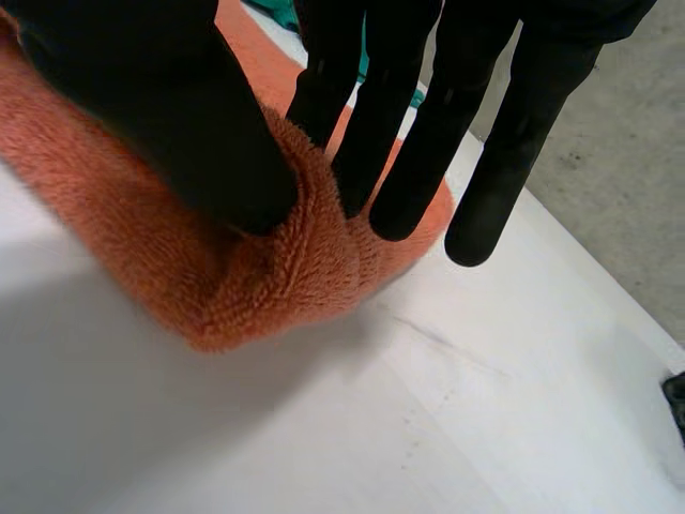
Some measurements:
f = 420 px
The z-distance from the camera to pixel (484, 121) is 24.8 in.
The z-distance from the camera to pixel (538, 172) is 24.0 in.
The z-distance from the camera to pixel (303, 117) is 6.1 in.
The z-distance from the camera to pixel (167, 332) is 5.3 in.
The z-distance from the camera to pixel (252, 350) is 5.8 in.
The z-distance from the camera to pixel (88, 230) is 5.4 in.
